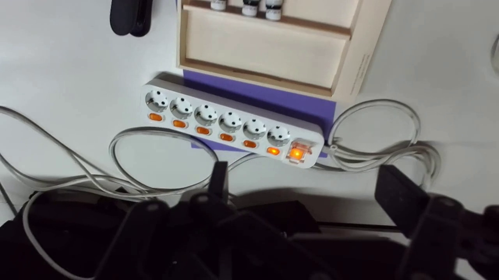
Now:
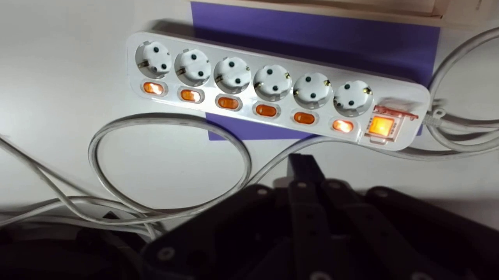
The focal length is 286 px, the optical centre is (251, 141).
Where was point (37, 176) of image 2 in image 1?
[72, 160]
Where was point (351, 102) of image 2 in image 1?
[280, 136]
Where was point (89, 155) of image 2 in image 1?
[109, 150]
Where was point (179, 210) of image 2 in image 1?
[169, 190]
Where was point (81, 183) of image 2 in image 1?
[102, 167]
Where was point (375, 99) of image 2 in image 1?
[292, 138]
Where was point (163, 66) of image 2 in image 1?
[163, 102]
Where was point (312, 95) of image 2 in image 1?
[256, 129]
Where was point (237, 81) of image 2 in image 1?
[210, 116]
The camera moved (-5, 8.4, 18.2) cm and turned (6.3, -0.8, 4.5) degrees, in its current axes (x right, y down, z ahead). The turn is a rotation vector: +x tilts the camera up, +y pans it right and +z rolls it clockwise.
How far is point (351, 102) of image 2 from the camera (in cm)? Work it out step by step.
In image 1: (280, 136)
Lens distortion: small
With the camera's turn undone = (280, 136) rotated by (-6.3, 0.8, -4.5) degrees = (285, 165)
Parallax in x = 285 − 351 = -66 px
Pixels from centre = 285 − 251 = 34 px
Depth = (focal length × move right − pixels from centre × move ahead) ÷ parallax = (286 × (-5) − 34 × 18.2) ÷ (-66) = (-1430 − 618.8) ÷ (-66) = -2048.8 ÷ (-66) = 31.0 cm
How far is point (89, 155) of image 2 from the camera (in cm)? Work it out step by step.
In image 1: (109, 150)
Lens distortion: small
With the camera's turn undone = (109, 150) rotated by (-6.3, 0.8, -4.5) degrees = (115, 193)
Parallax in y = 193 − 155 = 38 px
Pixels from centre = 193 − 141 = 52 px
Depth = (focal length × move down − pixels from centre × move ahead) ÷ parallax = (286 × 8.4 − 52 × 18.2) ÷ 38 = (2402.4 − 946.4) ÷ 38 = 1456 ÷ 38 = 38.3 cm
